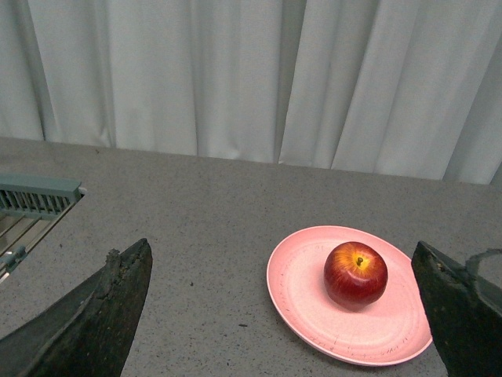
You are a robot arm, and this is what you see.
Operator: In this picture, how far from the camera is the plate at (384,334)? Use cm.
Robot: About 38.3 cm.
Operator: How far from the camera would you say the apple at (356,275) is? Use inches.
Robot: I'd say 15.0 in.
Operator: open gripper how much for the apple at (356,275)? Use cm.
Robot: I'd estimate 7.7 cm.
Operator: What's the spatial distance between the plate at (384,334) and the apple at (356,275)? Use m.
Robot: It's about 0.081 m.
